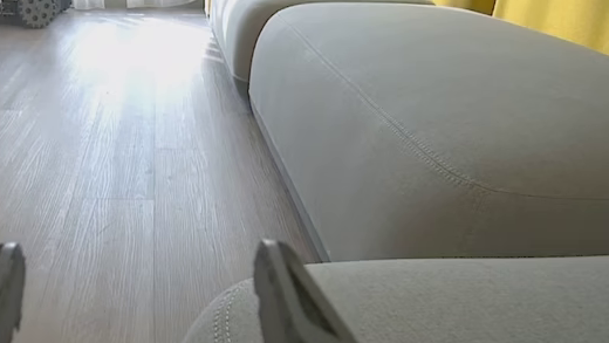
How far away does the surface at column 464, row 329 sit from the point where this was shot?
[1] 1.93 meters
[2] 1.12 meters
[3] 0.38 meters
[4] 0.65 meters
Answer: 3
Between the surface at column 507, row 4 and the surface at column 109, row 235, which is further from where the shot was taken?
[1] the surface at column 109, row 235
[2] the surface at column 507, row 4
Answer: 2
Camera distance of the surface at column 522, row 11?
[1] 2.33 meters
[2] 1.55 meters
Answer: 2
